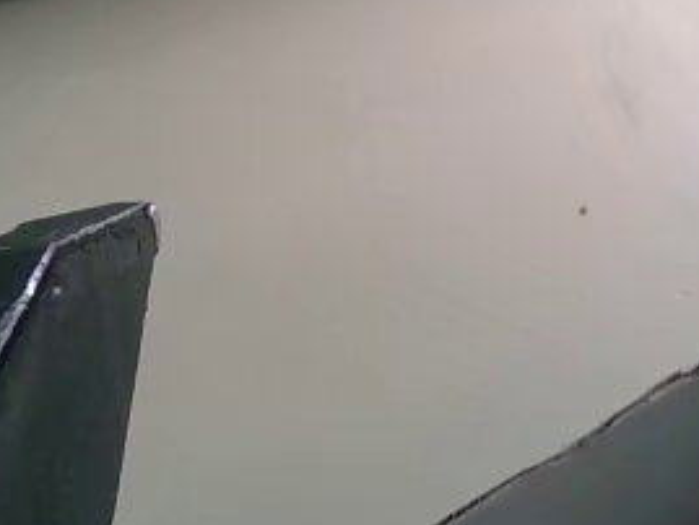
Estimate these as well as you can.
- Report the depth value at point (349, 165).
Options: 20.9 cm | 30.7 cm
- 30.7 cm
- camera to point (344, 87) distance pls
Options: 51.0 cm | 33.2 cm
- 33.2 cm
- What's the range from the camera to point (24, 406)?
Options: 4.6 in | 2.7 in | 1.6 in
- 2.7 in
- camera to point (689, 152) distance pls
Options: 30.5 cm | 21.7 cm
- 30.5 cm
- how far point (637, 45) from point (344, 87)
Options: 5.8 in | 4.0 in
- 4.0 in
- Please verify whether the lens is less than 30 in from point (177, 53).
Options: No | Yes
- Yes
